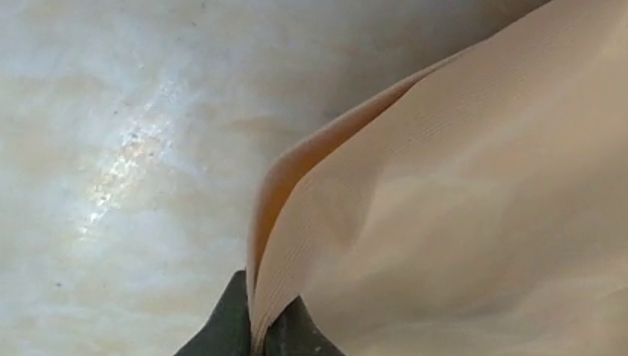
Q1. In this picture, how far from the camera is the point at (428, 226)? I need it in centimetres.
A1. Somewhere near 19.6 centimetres.

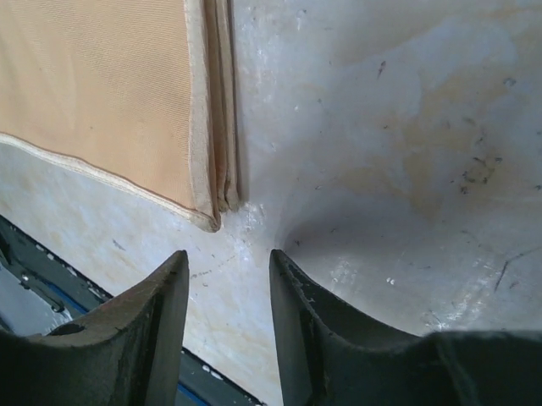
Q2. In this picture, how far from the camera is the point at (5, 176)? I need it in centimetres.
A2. Somewhere near 28.0 centimetres.

